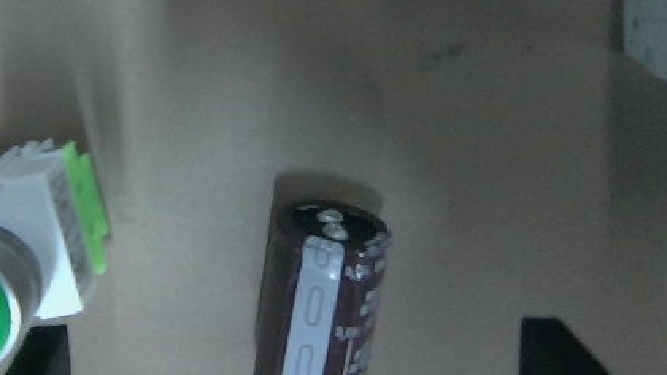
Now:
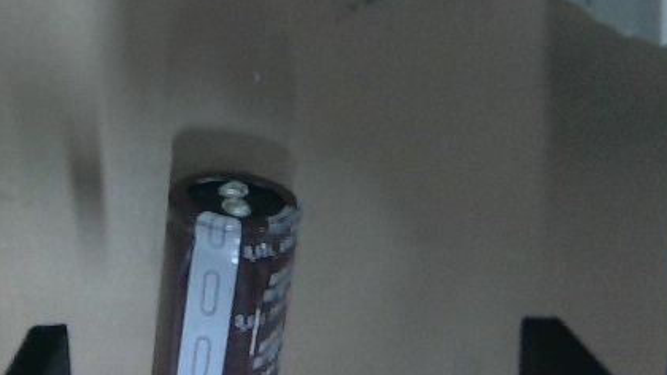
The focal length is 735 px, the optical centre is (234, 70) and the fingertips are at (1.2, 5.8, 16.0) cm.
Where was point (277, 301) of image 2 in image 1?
[370, 315]
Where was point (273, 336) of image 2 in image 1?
[365, 346]
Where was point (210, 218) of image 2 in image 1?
[315, 241]
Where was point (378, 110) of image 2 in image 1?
[458, 149]
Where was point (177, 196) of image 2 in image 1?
[282, 220]
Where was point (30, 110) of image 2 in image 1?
[151, 143]
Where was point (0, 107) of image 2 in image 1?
[125, 140]
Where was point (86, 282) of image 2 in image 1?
[193, 294]
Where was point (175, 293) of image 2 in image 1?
[281, 305]
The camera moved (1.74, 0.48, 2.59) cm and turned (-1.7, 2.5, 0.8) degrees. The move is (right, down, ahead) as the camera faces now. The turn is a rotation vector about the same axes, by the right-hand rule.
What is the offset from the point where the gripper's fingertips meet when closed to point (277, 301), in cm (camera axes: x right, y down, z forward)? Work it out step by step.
In image 1: (370, 315)
Lens distortion: small
Without the rotation = (370, 315) rotated by (1.7, -2.5, -0.8) degrees = (339, 288)
Shift in x = 339 − 277 = 62 px
Pixels from centre = 339 − 234 = 105 px
Depth = (focal length × move right − pixels from centre × move ahead) ÷ shift = (735 × 1.74 − 105 × 2.59) ÷ 62 = (1278.9 − 271.95) ÷ 62 = 1006.95 ÷ 62 = 16.2 cm
Right of the camera = (x − centre x) × depth ÷ focal length = (277 − 234) × 16.2 ÷ 735 = 0.9 cm
Down from the camera = (y − centre y) × depth ÷ focal length = (301 − 70) × 16.2 ÷ 735 = 5.1 cm
From the fingertips = (right, down, depth) − fingertips = (0.9, 5.1, 16.2) − (1.2, 5.8, 16.0) = (-0.3, -0.7, 0.2) cm
If I closed now, would that point be between the fingertips? yes
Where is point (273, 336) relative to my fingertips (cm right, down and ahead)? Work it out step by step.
In image 1: (365, 346)
Lens distortion: small
Without the rotation = (365, 346) rotated by (1.7, -2.5, -0.8) degrees = (335, 318)
Shift in x = 335 − 273 = 62 px
Pixels from centre = 335 − 234 = 101 px
Depth = (focal length × move right − pixels from centre × move ahead) ÷ shift = (735 × 1.74 − 101 × 2.59) ÷ 62 = (1278.9 − 261.59) ÷ 62 = 1017.31 ÷ 62 = 16.4 cm
Right of the camera = (x − centre x) × depth ÷ focal length = (273 − 234) × 16.4 ÷ 735 = 0.9 cm
Down from the camera = (y − centre y) × depth ÷ focal length = (336 − 70) × 16.4 ÷ 735 = 5.9 cm
From the fingertips = (right, down, depth) − fingertips = (0.9, 5.9, 16.4) − (1.2, 5.8, 16.0) = (-0.3, 0.1, 0.4) cm
If I closed now, would that point be between the fingertips? yes
